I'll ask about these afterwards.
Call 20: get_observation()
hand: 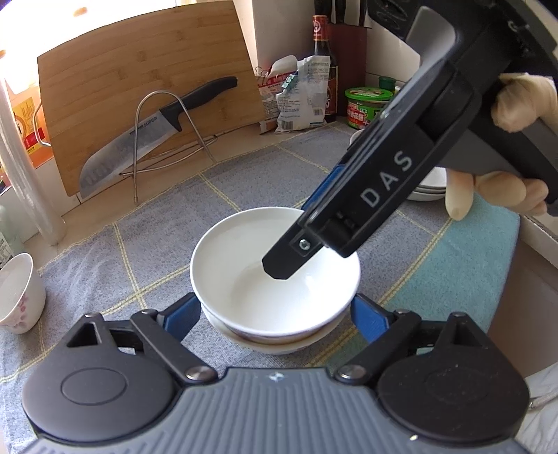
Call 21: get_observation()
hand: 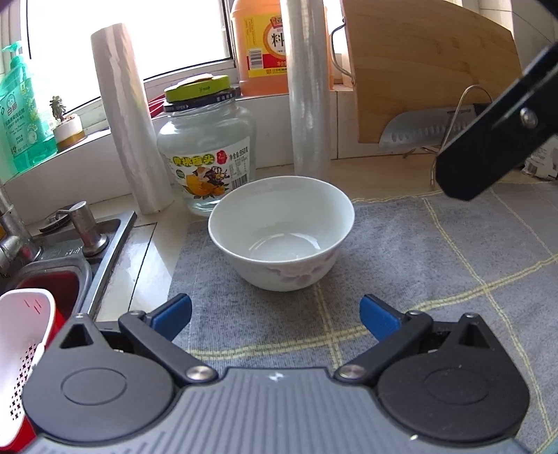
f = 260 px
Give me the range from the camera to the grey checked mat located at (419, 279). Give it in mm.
About 184 mm
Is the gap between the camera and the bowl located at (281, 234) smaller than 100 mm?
Nope
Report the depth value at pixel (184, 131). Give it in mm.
About 232 mm
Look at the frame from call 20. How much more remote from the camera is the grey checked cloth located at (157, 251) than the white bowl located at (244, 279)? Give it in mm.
About 98 mm
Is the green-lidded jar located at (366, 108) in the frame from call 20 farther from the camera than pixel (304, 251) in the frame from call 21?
Yep
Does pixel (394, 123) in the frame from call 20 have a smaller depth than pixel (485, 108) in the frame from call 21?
Yep
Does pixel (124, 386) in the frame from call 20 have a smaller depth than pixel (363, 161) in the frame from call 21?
Yep
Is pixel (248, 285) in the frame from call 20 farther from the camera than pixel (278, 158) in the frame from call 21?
Nope
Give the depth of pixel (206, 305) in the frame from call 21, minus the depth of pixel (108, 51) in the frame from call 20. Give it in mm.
-66 mm
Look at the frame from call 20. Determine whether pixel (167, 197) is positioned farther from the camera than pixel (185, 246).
Yep
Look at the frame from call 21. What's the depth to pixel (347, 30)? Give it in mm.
About 242 mm
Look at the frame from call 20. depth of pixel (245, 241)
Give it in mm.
About 184 mm
